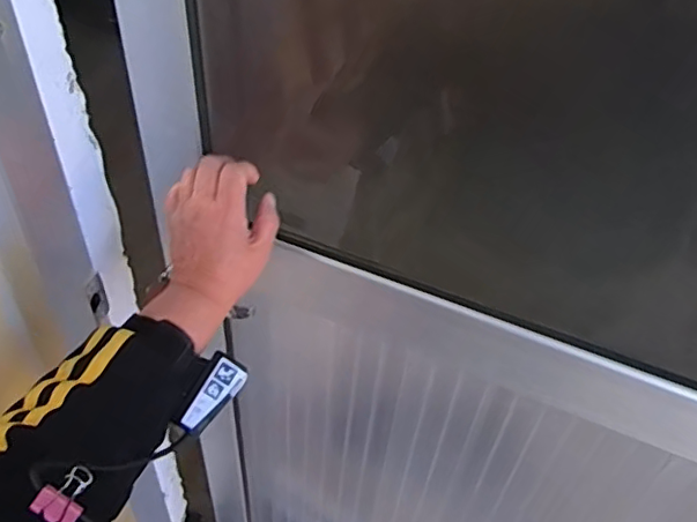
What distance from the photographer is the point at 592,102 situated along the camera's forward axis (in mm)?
1058

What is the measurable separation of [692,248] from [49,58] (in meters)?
0.918

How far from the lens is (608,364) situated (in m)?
0.561

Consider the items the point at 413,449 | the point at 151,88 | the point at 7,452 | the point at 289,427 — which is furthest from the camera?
the point at 289,427

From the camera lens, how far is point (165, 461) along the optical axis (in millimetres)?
1034

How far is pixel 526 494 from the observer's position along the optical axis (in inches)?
30.37

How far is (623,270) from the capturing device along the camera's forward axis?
42.57 inches

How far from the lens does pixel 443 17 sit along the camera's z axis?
0.965 m

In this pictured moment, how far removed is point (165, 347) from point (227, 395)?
0.063 meters

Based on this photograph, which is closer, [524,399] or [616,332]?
[524,399]

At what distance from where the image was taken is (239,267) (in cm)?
56.2

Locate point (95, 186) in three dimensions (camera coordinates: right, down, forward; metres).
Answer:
(-0.249, -0.073, 0.642)

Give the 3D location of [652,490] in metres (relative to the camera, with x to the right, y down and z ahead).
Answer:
(0.299, 0.226, 0.665)

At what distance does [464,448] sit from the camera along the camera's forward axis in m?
0.762

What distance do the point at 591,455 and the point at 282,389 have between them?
1.243 ft

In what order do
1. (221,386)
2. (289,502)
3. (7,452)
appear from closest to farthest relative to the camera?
1. (7,452)
2. (221,386)
3. (289,502)

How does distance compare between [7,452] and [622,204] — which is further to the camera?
[622,204]

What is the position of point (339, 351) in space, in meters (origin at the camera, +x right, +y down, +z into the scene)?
(-0.011, 0.105, 0.764)

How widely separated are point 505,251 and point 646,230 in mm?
222

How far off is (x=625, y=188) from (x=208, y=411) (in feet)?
2.688

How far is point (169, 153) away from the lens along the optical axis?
65.2 centimetres

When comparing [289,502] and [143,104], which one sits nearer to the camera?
[143,104]

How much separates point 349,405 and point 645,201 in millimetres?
591
